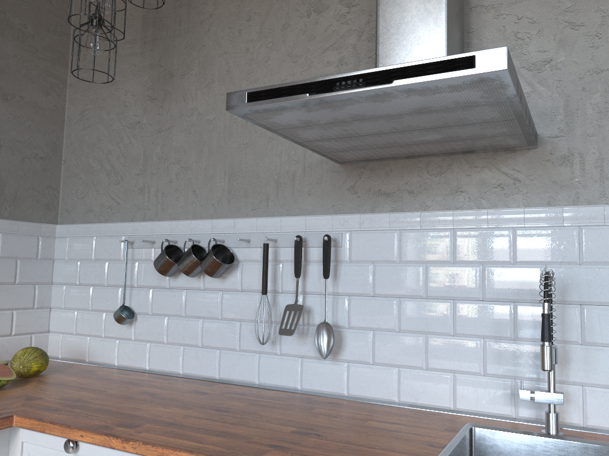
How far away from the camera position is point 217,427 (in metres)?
1.48

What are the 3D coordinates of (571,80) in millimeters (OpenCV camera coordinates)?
(784, -474, 1689)

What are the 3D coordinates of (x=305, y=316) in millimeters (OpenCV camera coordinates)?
(-80, 335, 1986)

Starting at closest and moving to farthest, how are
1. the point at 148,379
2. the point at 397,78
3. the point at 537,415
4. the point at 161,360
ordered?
1. the point at 397,78
2. the point at 537,415
3. the point at 148,379
4. the point at 161,360

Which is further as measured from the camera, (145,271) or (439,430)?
(145,271)

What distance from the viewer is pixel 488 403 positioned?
1670 mm

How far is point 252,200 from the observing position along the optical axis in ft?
7.21

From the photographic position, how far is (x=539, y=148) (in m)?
1.71

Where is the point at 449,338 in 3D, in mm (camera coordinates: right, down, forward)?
(405, 366, 1747)

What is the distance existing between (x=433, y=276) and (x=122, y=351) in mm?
1471

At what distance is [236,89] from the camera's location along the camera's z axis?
2288 mm

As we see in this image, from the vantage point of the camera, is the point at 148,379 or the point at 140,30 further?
the point at 140,30

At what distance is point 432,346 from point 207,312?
0.95 meters

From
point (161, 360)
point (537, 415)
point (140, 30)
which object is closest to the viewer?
point (537, 415)

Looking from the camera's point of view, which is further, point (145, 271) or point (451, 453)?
point (145, 271)

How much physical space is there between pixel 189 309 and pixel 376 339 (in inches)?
33.5

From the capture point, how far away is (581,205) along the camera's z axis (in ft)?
5.39

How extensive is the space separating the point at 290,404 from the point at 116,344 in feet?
3.48

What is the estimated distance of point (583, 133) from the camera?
1.66 m

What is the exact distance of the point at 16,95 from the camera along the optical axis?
8.33ft

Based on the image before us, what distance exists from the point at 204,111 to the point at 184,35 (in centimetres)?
41

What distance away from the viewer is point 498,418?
1.63 m

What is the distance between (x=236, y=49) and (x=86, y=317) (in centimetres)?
144
